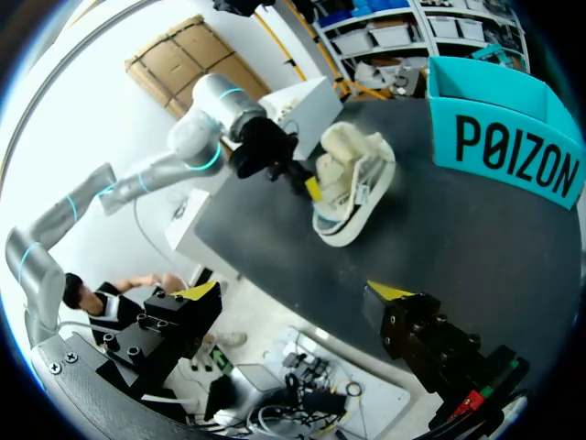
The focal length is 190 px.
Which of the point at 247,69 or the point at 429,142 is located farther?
the point at 247,69

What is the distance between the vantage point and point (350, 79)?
204.2cm

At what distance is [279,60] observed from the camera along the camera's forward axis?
157.6 cm

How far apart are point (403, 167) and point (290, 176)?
9.44 inches

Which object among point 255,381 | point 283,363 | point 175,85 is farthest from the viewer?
point 175,85

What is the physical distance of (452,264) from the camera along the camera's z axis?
0.692ft

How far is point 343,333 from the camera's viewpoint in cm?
25.2

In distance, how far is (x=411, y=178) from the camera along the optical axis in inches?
12.92

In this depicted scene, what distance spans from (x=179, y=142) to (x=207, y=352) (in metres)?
1.68

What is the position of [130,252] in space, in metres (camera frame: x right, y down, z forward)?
(-1.334, 0.290, 1.160)

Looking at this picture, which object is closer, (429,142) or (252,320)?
(429,142)

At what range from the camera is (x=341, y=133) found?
0.32m

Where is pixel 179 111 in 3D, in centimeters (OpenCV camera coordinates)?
(-84.0, -78.0, 109.5)

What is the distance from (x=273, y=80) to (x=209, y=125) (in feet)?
5.77

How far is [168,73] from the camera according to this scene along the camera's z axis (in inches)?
36.55

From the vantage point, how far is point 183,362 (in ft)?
4.21

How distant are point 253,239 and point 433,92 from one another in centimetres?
53.1

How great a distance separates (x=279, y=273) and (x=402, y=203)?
0.902 ft

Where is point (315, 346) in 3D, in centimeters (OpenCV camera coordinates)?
(11.2, 64.5, 80.6)

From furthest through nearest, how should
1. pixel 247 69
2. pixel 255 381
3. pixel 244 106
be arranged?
pixel 247 69
pixel 255 381
pixel 244 106

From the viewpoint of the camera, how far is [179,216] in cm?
131.1

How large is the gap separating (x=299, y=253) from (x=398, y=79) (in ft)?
6.27

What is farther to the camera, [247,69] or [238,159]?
[247,69]
